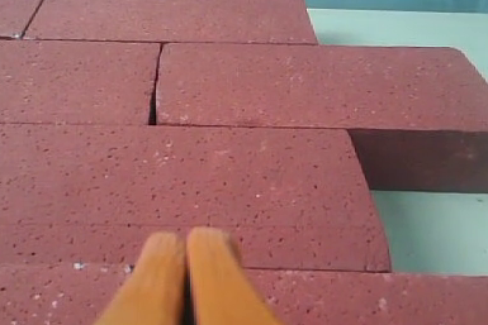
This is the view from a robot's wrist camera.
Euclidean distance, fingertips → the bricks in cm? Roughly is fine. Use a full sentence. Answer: The gap from the gripper tips to the bricks is around 23cm.
